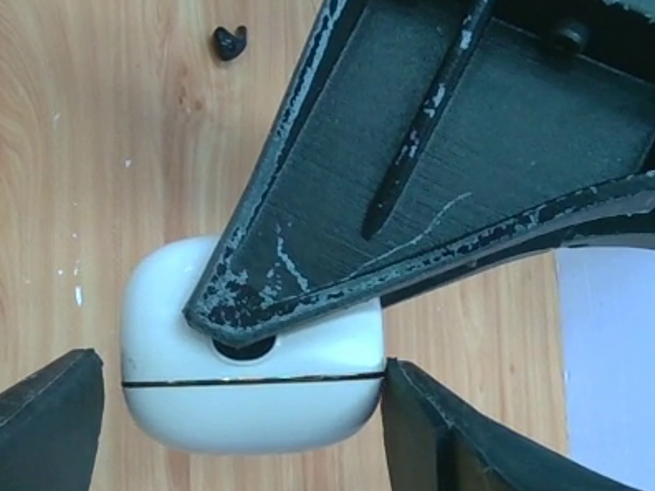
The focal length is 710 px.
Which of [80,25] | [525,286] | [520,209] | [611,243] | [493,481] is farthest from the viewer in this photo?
[525,286]

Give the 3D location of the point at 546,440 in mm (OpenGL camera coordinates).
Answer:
(188, -169, -622)

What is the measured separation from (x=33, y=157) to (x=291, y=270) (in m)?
0.215

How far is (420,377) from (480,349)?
0.446 metres

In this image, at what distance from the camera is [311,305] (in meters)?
0.126

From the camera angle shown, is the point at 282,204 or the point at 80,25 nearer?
the point at 282,204

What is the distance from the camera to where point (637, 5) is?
0.375 feet

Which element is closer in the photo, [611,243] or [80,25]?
[611,243]

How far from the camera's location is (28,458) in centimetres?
10.0

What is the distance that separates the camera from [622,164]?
12.5 centimetres

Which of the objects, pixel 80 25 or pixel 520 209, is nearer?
pixel 520 209

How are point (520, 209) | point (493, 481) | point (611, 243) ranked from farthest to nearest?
1. point (611, 243)
2. point (520, 209)
3. point (493, 481)

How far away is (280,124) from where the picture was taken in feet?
0.420

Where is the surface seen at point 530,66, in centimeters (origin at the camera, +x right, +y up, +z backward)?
(3.4, 3.0, -12.7)

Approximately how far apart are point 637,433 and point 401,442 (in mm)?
569

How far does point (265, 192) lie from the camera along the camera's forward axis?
0.129 meters

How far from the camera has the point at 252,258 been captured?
12.8cm

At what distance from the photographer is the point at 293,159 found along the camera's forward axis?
130 mm

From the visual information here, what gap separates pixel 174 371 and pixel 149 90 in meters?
0.252

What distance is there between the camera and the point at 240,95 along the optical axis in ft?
1.319

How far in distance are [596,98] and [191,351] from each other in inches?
3.31

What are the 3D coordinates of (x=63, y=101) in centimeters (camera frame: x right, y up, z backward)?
(-11.9, 6.5, -31.6)

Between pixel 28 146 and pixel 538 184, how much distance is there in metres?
0.242
